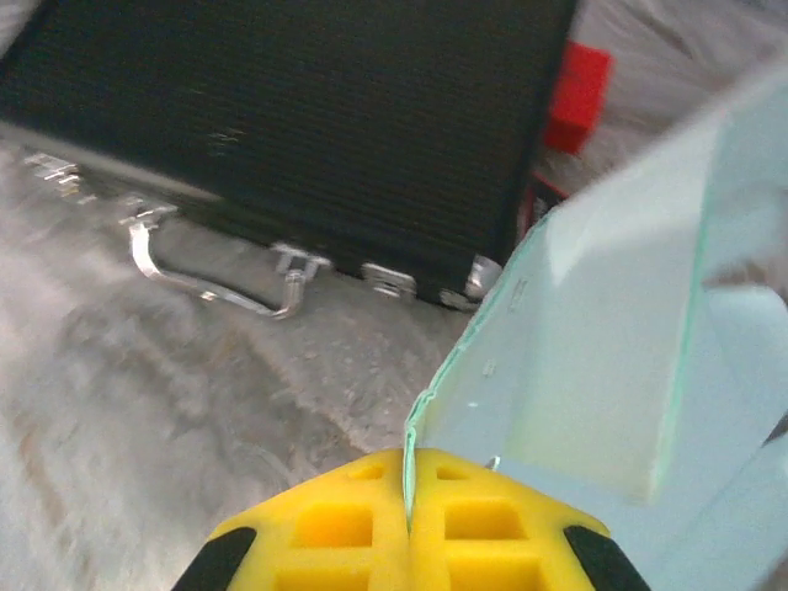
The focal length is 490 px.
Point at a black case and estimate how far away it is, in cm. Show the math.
Location: (360, 132)
Edge pixels: (54, 152), (533, 152)
Span in pixels = 533 - 54 = 479 px
True span: about 24.8 cm
Distance = focal length * true span / span in pixels = 490 * 24.8 / 479 = 25.4 cm
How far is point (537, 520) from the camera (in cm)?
6.4
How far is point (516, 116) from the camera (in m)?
0.247
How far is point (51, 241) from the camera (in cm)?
29.9
